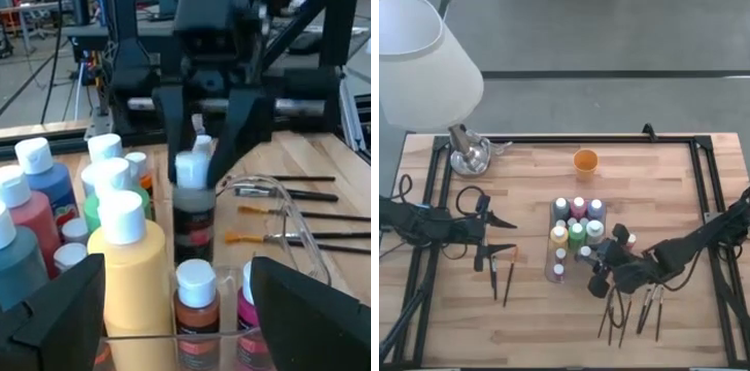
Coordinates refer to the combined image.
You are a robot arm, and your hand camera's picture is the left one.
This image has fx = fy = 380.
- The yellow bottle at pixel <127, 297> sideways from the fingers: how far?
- 2.1 centimetres left
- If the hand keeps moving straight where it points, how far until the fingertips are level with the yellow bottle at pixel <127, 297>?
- roughly 10.2 centimetres
